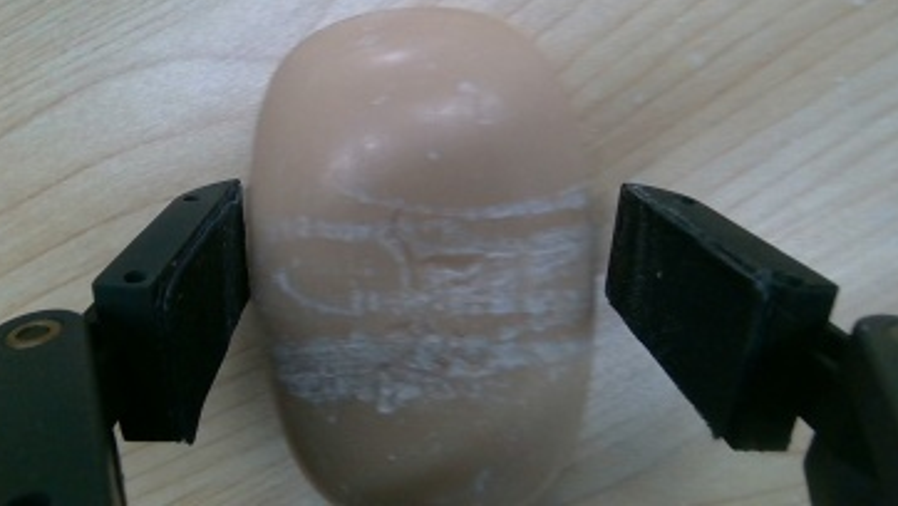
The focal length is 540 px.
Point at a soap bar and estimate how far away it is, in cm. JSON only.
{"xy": [420, 226], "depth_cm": 7.2}
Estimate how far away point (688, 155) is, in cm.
10.3
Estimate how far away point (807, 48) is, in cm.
10.0
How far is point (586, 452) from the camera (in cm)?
11.4
